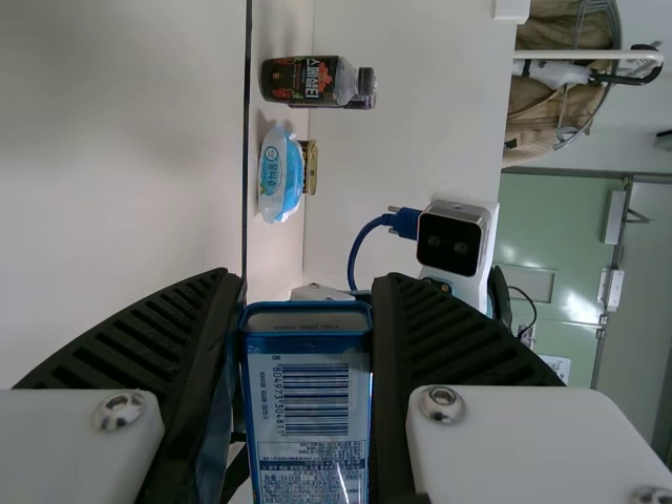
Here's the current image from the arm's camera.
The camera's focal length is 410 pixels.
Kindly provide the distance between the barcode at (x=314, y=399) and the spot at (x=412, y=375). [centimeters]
4.0 centimetres.
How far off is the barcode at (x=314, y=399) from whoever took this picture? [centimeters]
11.0 centimetres.
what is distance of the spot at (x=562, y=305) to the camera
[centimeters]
261.4 centimetres.
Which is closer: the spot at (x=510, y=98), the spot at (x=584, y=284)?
The spot at (x=510, y=98).
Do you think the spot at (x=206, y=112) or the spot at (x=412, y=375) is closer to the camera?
The spot at (x=412, y=375).
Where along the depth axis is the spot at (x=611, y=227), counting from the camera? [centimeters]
245.0 centimetres.
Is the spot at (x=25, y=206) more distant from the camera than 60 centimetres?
No.
